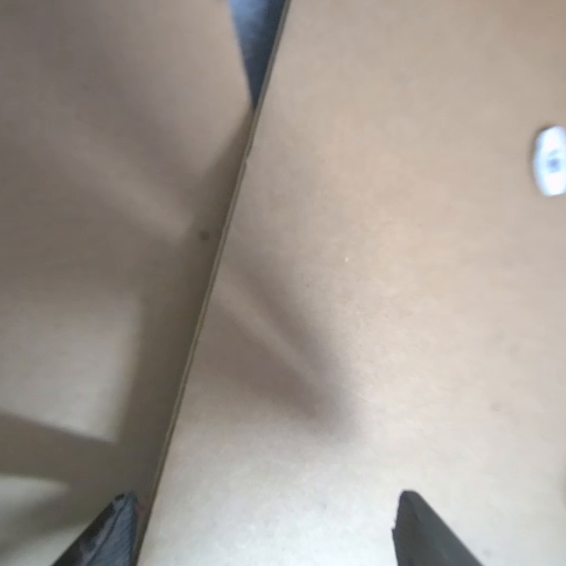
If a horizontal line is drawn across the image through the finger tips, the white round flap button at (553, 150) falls above it.
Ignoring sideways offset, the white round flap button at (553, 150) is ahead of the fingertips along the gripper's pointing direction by 0.116 m.
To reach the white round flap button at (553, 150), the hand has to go right.
